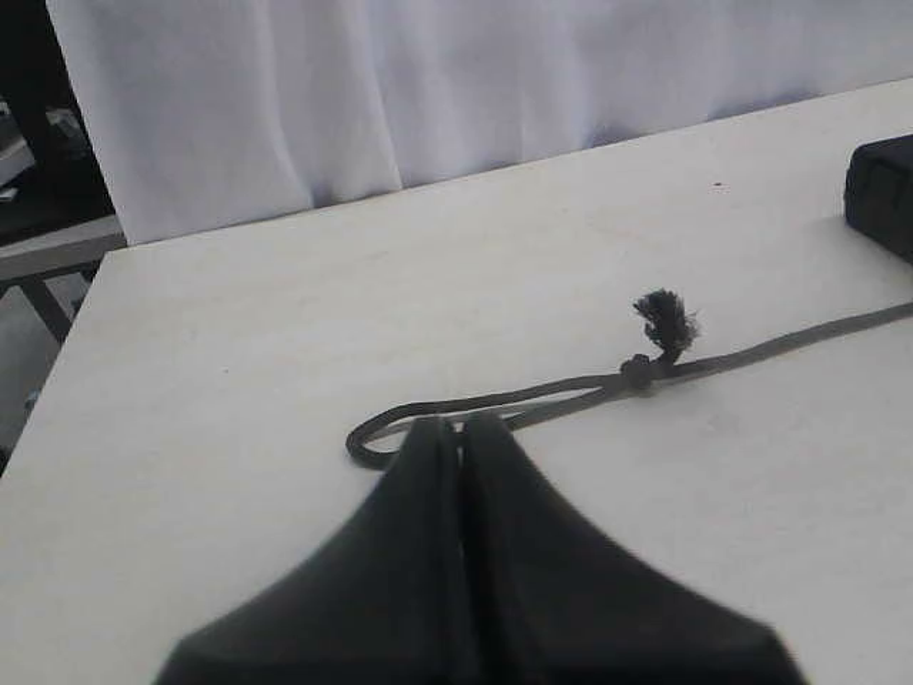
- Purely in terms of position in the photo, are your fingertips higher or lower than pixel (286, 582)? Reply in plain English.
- In the photo, the fingertips appear higher than pixel (286, 582).
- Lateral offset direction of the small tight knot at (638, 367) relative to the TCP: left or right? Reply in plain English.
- right
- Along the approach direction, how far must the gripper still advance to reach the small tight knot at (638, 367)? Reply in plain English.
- Still 10.8 inches.
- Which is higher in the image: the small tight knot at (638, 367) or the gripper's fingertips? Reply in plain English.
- In the image, the small tight knot at (638, 367) appears higher than the gripper's fingertips.
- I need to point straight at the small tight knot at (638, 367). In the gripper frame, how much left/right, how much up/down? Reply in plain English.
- Move the gripper 4.2 inches right and 4.1 inches down.
